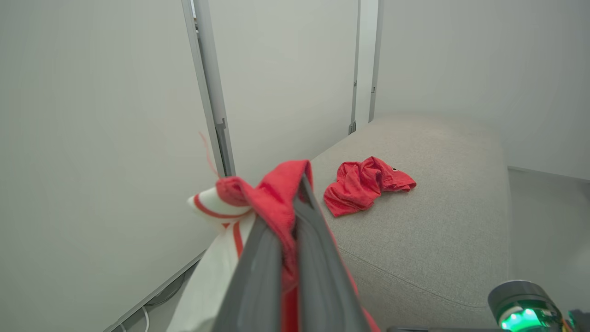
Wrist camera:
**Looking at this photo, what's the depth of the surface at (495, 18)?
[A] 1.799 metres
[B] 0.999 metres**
[B] 0.999 metres

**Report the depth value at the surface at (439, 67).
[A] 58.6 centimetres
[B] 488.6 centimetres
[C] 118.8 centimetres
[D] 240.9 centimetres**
[C] 118.8 centimetres

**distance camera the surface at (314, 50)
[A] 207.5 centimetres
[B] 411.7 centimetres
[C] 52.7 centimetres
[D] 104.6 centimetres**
[D] 104.6 centimetres

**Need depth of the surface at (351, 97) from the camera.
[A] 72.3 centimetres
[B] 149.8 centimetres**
[B] 149.8 centimetres

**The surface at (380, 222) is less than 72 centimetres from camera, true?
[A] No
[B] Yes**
[B] Yes

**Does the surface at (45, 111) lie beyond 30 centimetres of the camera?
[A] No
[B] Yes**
[B] Yes

